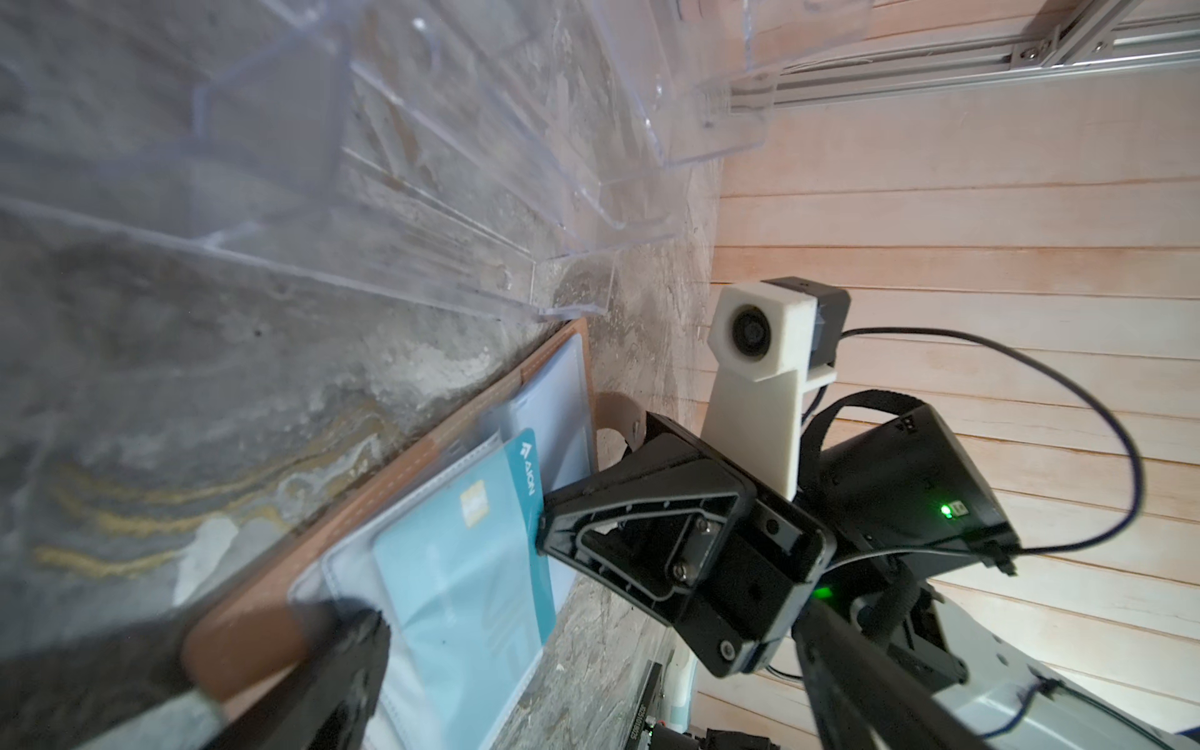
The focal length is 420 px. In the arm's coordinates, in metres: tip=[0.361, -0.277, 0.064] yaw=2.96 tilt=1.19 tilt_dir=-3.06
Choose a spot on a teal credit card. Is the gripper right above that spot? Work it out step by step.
Teal credit card: at (464, 571)
Going straight down, the gripper lands at: (439, 573)
Gap right in the picture ≈ 0.009 m
Gap up in the picture ≈ -0.005 m
Picture right, in the arm's axes = (cos(yaw), sin(yaw)) = (cos(2.96), sin(2.96)) = (-0.984, 0.181)
Picture up, in the arm's axes = (-sin(yaw), cos(yaw)) = (-0.181, -0.984)
Move = gap right × picture right + gap up × picture up = 0.009 × (-0.984, 0.181) + (-0.005) × (-0.181, -0.984) = (-0.008, 0.007) m
Target = tip + move = (0.361, -0.277) + (-0.008, 0.007) = (0.353, -0.270) m
Length of the move = √((-0.008)² + 0.007²) = 0.011 m
Lined up (within 0.02 m)? 0.011 < 0.02, so yes
